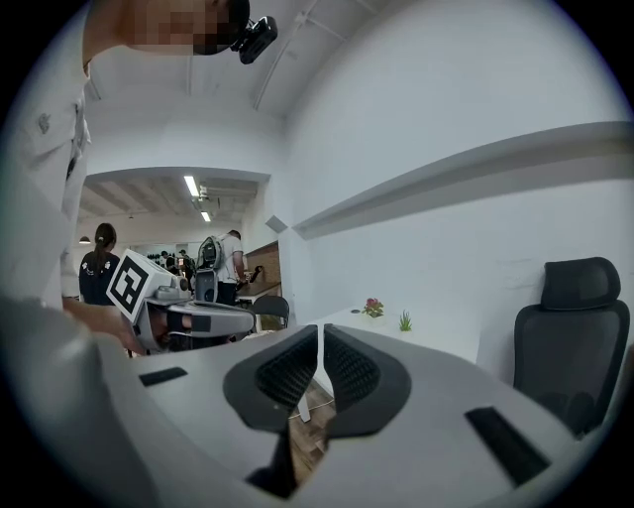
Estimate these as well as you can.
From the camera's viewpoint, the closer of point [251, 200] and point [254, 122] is point [254, 122].
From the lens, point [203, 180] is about 2.56 meters away.
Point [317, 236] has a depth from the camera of 1.39 meters.
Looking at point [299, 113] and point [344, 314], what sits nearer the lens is point [344, 314].
